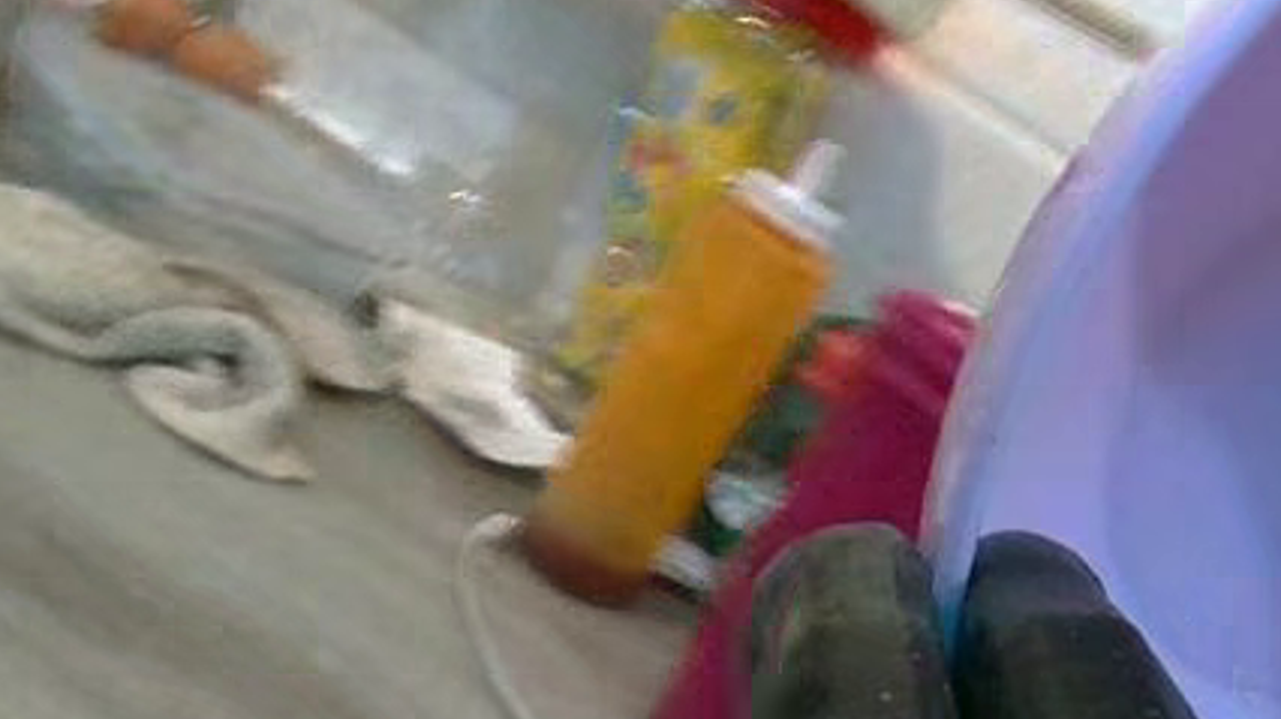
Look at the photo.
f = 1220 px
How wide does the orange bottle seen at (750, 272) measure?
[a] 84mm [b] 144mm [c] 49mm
[c]
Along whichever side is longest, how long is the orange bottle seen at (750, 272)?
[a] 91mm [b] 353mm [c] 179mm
[c]
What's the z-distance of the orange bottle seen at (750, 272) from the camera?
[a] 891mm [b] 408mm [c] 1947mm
[b]
